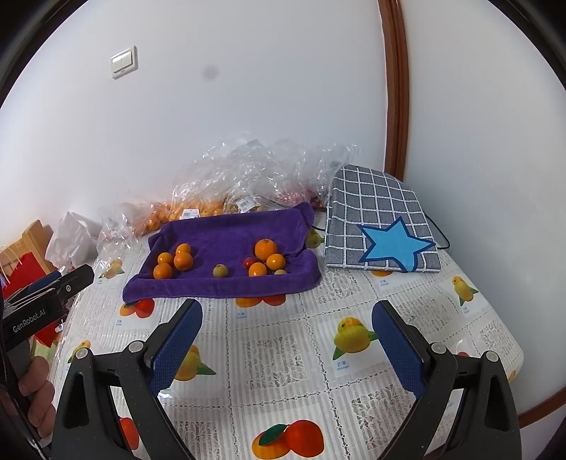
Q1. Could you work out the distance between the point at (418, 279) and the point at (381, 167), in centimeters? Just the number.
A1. 48.1

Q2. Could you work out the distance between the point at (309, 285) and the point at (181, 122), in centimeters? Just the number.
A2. 54.8

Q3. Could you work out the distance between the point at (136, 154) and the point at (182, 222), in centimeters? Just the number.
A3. 29.6

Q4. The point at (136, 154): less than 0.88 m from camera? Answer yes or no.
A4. yes

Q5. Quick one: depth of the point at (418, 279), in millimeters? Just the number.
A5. 347

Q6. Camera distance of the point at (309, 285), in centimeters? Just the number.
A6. 34.9

